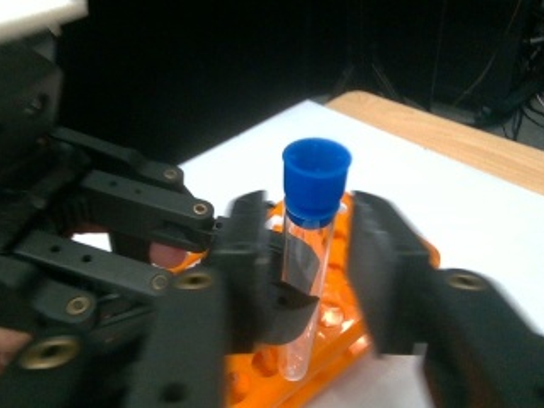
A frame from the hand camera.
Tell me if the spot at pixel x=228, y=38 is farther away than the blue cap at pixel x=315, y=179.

yes

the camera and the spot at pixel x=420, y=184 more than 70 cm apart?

no

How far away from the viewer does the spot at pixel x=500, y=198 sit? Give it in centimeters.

about 33.6 cm

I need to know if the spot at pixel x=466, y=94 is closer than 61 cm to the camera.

no

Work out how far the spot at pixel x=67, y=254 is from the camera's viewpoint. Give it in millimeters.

about 109 mm

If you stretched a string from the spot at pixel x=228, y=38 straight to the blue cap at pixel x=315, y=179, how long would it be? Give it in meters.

about 1.145 m

